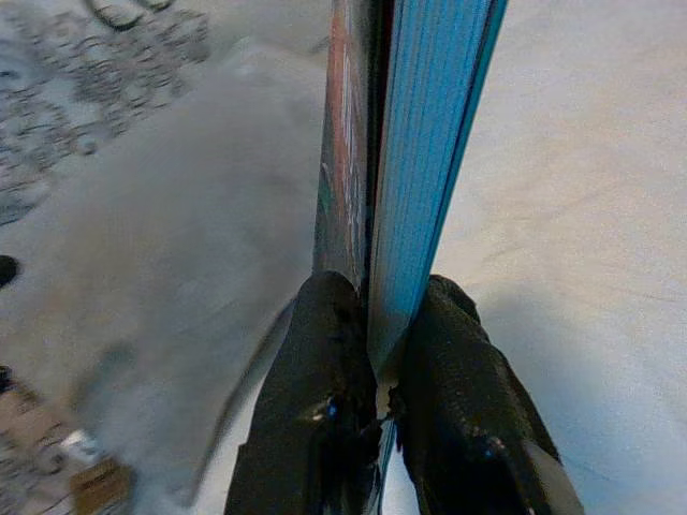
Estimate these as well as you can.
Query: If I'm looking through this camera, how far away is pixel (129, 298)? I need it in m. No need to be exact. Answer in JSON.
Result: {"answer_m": 0.33}
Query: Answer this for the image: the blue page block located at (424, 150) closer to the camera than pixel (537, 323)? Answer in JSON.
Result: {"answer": true}
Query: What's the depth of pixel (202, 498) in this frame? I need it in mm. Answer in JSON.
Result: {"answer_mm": 361}
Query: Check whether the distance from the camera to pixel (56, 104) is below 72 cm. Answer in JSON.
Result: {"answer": true}
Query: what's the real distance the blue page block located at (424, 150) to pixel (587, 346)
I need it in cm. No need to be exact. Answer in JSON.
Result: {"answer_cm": 29}
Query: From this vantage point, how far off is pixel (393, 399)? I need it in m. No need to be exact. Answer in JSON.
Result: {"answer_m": 0.08}
